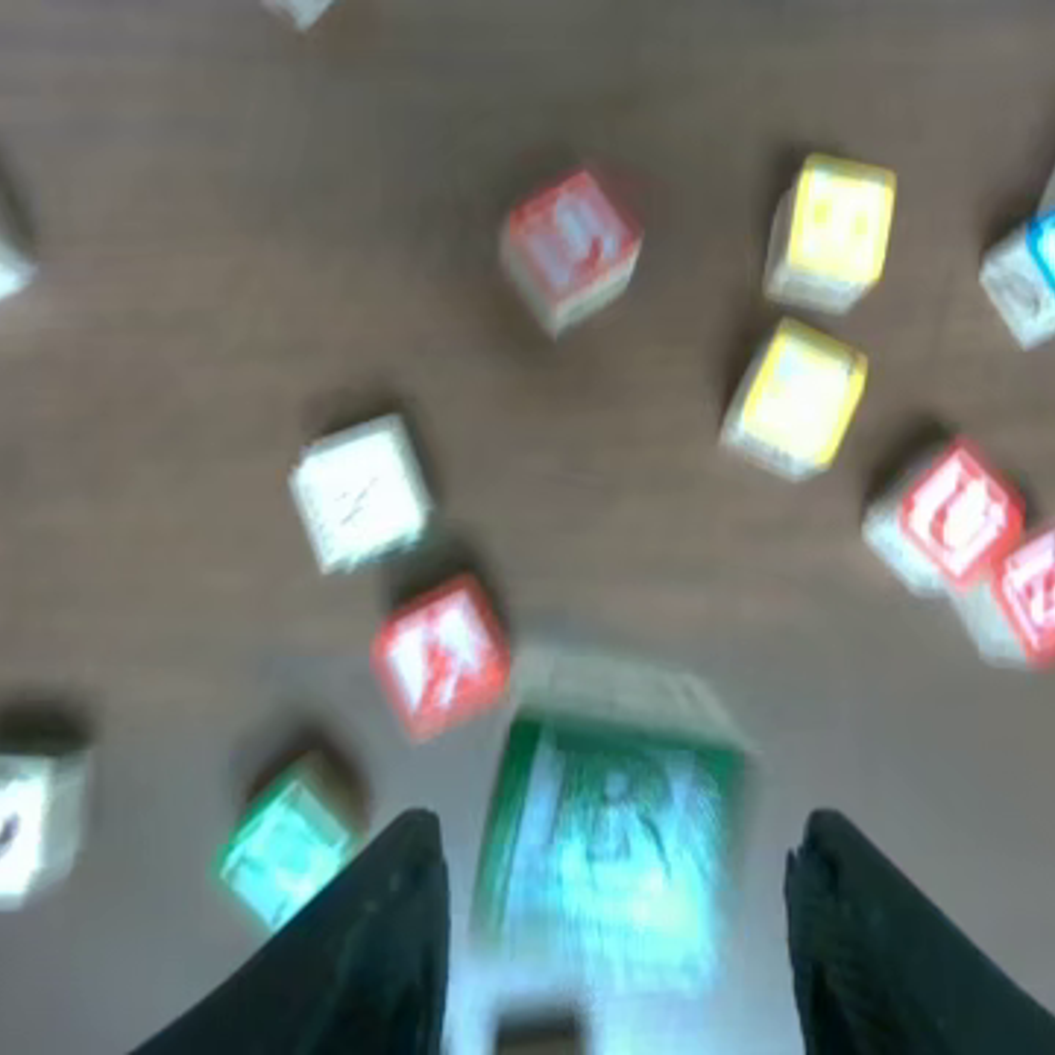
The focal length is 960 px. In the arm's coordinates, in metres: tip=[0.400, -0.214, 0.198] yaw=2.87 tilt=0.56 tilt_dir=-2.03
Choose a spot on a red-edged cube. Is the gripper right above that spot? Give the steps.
Red-edged cube: at (443, 660)
Spot straight below the gripper: (529, 698)
Offset right in the image ≈ -0.024 m
Offset up in the image ≈ 0.013 m
Image right, in the arm's axes = (cos(yaw), sin(yaw)) = (cos(2.87), sin(2.87)) = (-0.963, 0.268)
Image up, in the arm's axes = (-sin(yaw), cos(yaw)) = (-0.268, -0.963)
Move = offset right × image right + offset up × image up = -0.024 × (-0.963, 0.268) + 0.013 × (-0.268, -0.963) = (0.020, -0.019) m
Target = tip + move = (0.400, -0.214) + (0.020, -0.019) = (0.420, -0.233) m
Length of the move = √(0.020² + (-0.019)²) = 0.028 m
Lined up (within 0.02 m)? 0.028 ≥ 0.02, so no
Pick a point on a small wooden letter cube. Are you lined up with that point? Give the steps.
Small wooden letter cube: at (801, 391)
Spot straight below the gripper: (529, 698)
Offset right in the image ≈ 0.076 m
Offset up in the image ≈ 0.092 m
Image right, in the arm's axes = (cos(yaw), sin(yaw)) = (cos(2.87), sin(2.87)) = (-0.963, 0.268)
Image up, in the arm's axes = (-sin(yaw), cos(yaw)) = (-0.268, -0.963)
Move = offset right × image right + offset up × image up = 0.076 × (-0.963, 0.268) + 0.092 × (-0.268, -0.963) = (-0.098, -0.068) m
Target = tip + move = (0.400, -0.214) + (-0.098, -0.068) = (0.302, -0.282) m
Length of the move = √((-0.098)² + (-0.068)²) = 0.119 m
Lined up (within 0.02 m)? 0.119 ≥ 0.02, so no
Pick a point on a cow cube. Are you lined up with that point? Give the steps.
Cow cube: at (358, 487)
Spot straight below the gripper: (529, 698)
Offset right in the image ≈ -0.049 m
Offset up in the image ≈ 0.060 m
Image right, in the arm's axes = (cos(yaw), sin(yaw)) = (cos(2.87), sin(2.87)) = (-0.963, 0.268)
Image up, in the arm's axes = (-sin(yaw), cos(yaw)) = (-0.268, -0.963)
Move = offset right × image right + offset up × image up = -0.049 × (-0.963, 0.268) + 0.060 × (-0.268, -0.963) = (0.031, -0.071) m
Target = tip + move = (0.400, -0.214) + (0.031, -0.071) = (0.431, -0.285) m
Length of the move = √(0.031² + (-0.071)²) = 0.077 m
Lined up (within 0.02 m)? 0.077 ≥ 0.02, so no
